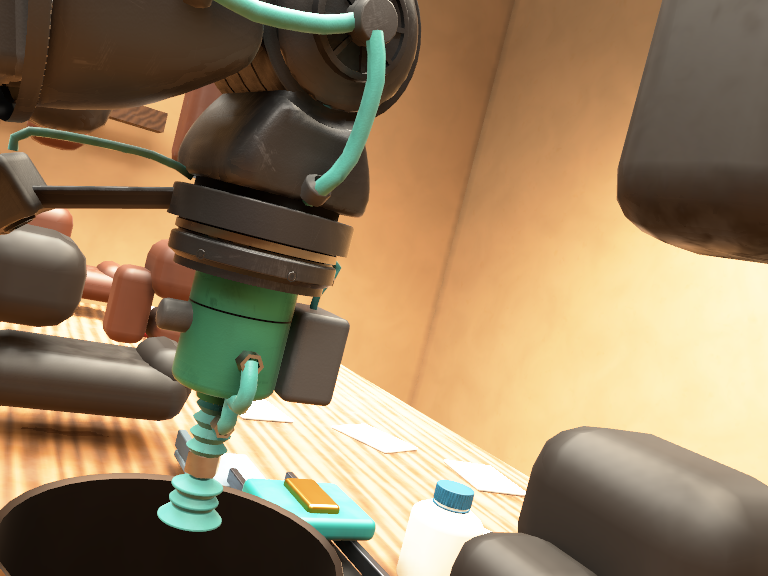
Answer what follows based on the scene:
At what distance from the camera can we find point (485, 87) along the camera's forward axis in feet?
15.90

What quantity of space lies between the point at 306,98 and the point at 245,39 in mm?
31

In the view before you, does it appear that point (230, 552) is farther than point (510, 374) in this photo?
No

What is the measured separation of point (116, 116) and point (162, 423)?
266.8cm

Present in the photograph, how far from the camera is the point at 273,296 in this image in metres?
0.26

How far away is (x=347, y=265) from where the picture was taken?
14.964 feet

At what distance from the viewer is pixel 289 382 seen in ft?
0.89

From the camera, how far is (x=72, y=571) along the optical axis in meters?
0.63

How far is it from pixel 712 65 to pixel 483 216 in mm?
4240

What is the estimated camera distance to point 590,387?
361.8 cm

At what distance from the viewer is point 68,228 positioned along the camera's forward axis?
206.0 centimetres

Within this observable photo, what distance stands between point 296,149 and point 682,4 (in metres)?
0.39

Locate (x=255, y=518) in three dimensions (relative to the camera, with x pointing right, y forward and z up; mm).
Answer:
(-123, 672, -220)

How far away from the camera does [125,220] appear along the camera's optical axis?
12.693ft

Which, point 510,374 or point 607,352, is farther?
point 510,374

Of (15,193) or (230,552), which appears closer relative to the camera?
(15,193)

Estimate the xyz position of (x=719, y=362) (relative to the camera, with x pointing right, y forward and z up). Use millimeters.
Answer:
(1448, 3038, -322)

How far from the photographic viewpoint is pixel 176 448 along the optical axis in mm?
1180

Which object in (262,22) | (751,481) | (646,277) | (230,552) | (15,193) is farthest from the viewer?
(646,277)

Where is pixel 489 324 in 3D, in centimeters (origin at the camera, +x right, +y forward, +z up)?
(66.1, 440.6, -22.9)

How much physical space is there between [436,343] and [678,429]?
1.97 meters

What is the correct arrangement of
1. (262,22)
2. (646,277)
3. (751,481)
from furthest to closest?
1. (646,277)
2. (751,481)
3. (262,22)

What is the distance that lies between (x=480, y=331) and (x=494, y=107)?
155.4cm
